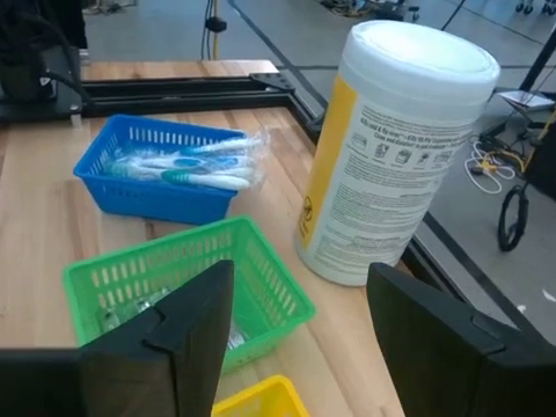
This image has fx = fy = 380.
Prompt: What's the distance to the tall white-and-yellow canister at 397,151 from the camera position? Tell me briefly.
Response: Looking through the camera, the tall white-and-yellow canister at 397,151 is about 10.2in away.

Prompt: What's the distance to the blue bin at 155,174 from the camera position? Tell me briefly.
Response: Looking through the camera, the blue bin at 155,174 is about 14.5in away.

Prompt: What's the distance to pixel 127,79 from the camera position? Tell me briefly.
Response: Looking through the camera, pixel 127,79 is about 21.9in away.

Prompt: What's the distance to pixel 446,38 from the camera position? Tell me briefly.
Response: Looking through the camera, pixel 446,38 is about 11.0in away.

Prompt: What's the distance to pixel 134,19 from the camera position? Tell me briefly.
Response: Looking through the camera, pixel 134,19 is about 121.5in away.

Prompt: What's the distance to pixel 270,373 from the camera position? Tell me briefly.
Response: Looking through the camera, pixel 270,373 is about 11.4in away.

